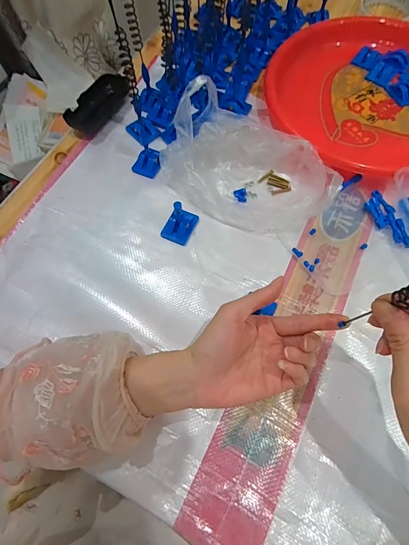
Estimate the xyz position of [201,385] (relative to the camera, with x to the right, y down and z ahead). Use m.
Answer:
(-0.002, 0.098, 0.277)

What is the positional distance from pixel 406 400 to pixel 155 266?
278 millimetres

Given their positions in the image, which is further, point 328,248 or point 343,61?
point 343,61

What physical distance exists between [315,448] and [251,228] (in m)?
0.246

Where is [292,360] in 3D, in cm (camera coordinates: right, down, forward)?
(7.2, 7.2, 26.2)

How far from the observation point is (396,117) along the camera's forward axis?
0.458m

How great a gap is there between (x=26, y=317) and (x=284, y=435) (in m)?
0.302

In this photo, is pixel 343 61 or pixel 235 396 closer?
pixel 235 396

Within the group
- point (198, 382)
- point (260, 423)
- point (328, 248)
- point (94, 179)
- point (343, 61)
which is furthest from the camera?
point (343, 61)

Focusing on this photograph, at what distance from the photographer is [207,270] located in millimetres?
379

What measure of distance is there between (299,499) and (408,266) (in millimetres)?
276

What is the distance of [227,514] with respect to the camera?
28.1cm

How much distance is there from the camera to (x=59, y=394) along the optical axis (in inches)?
9.79

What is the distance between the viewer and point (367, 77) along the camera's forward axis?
48.9 centimetres

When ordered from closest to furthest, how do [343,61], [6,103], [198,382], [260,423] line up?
[198,382] → [260,423] → [343,61] → [6,103]

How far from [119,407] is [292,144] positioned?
13.86 inches

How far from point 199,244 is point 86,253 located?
138 mm

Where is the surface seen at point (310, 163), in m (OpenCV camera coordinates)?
(0.134, -0.138, 0.401)

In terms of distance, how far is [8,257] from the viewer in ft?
1.276

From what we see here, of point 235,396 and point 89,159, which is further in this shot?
point 89,159

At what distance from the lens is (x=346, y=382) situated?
31.9 centimetres

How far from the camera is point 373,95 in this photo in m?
0.477

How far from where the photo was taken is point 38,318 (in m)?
0.356
